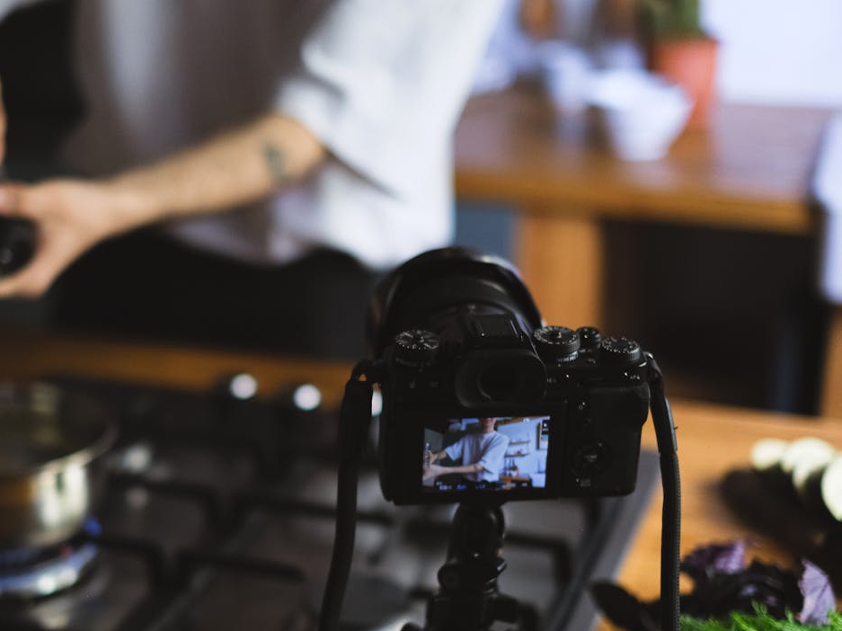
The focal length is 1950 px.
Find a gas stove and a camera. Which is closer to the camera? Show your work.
Gas stove: at (218, 569), depth ≈ 132.1 cm
Camera: at (498, 390), depth ≈ 98.0 cm
Compare the depths: 98.0 < 132.1
Closer: camera
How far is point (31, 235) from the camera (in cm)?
141.3
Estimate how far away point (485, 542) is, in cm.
103.2
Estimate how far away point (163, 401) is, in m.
1.585
